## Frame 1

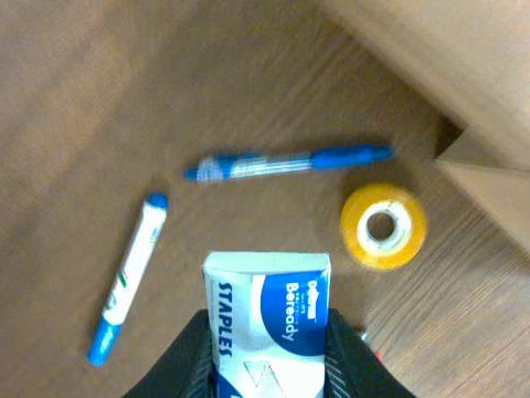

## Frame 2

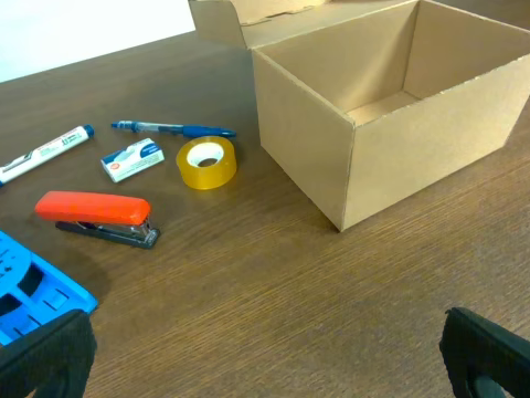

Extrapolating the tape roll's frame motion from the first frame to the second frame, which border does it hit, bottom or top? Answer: top
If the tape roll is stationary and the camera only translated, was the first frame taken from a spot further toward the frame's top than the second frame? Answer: yes
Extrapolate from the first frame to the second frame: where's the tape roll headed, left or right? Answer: left
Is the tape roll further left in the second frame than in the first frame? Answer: yes
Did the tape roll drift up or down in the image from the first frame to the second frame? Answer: up
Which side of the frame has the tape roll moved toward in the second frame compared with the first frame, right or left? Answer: left
